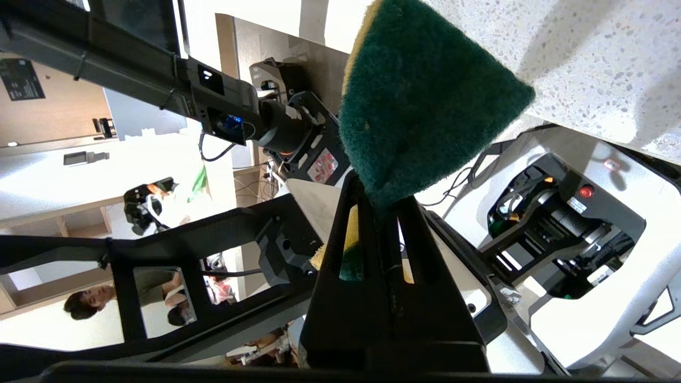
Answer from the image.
i need the depth for the point at <32, 105>
In cm, please. Reply in plain English. From the lens, the point at <32, 105> is about 266.1 centimetres away.
I want the one farther from the camera, the point at <372, 284> or the point at <560, 211>. Reply in plain English. Between the point at <372, 284> and the point at <560, 211>, the greater distance from the camera belongs to the point at <560, 211>.
Quick one: depth of the point at <532, 132> (cm)? Reply in plain English. In camera coordinates, the point at <532, 132> has a depth of 89.9 centimetres.
